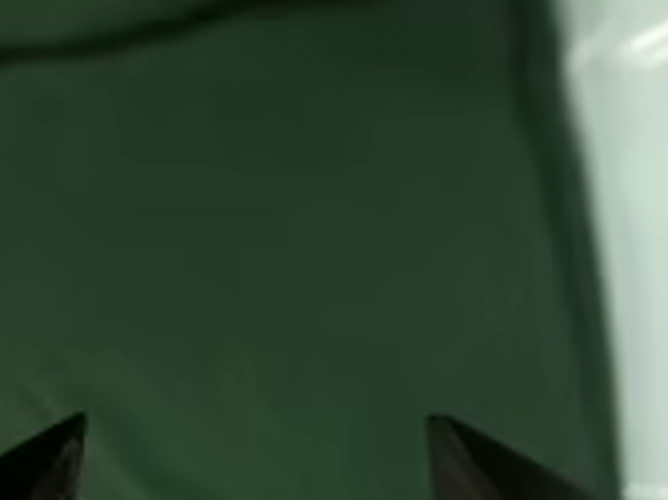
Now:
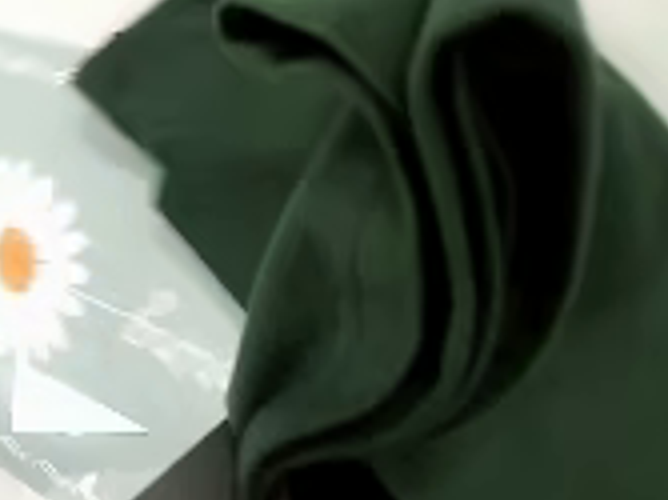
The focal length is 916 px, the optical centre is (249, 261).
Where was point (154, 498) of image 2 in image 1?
on the gripper
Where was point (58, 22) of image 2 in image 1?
out of view
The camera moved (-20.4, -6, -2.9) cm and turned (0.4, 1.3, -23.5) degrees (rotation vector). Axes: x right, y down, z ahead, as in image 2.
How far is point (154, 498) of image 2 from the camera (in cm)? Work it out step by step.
Match in image 1: it moves with the camera, so can't triangulate
Depth by eye ≈ 14.7 cm
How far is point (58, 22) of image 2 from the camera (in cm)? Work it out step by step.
Match in image 1: out of view, so can't triangulate
Depth by eye ≈ 51.4 cm
